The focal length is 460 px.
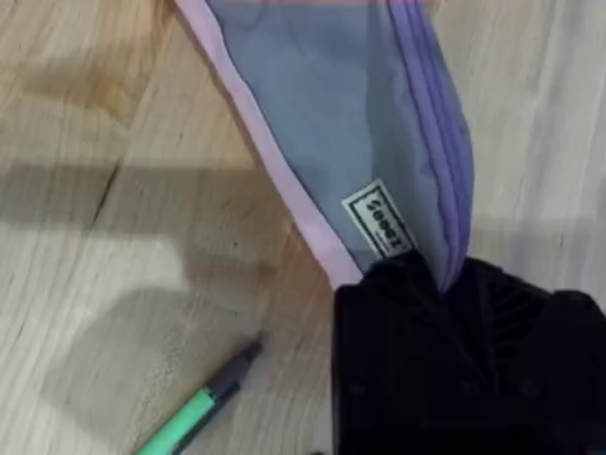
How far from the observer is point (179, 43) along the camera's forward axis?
0.237m

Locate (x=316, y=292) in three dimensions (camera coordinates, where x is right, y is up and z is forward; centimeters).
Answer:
(0.7, -3.5, 24.9)

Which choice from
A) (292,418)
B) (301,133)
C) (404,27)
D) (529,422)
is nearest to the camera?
(529,422)

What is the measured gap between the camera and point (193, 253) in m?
0.231

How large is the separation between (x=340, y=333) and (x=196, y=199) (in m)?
0.122

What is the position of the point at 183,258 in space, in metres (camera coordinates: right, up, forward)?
(-0.059, -0.015, 0.230)

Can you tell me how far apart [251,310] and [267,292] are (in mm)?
12

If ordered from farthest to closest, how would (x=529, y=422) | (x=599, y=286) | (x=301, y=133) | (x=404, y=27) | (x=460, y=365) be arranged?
(x=599, y=286)
(x=301, y=133)
(x=404, y=27)
(x=460, y=365)
(x=529, y=422)

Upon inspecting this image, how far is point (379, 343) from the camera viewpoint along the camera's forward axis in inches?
5.37

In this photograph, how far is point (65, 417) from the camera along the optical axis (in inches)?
8.26

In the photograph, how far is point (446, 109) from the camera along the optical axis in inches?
6.49

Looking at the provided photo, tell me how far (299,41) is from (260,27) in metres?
0.018

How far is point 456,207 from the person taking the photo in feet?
0.545

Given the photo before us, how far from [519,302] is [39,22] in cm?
23.9

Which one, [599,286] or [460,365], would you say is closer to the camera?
[460,365]

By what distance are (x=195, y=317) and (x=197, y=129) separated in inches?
3.72

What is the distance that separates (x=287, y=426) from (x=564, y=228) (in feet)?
0.735

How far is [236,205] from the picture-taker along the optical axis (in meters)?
0.240

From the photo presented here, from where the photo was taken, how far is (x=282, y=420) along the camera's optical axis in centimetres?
23.9

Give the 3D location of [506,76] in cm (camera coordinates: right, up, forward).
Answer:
(13.5, 10.0, 30.1)

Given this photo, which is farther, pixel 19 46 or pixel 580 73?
pixel 580 73

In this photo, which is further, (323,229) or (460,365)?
(323,229)

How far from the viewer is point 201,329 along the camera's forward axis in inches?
9.06
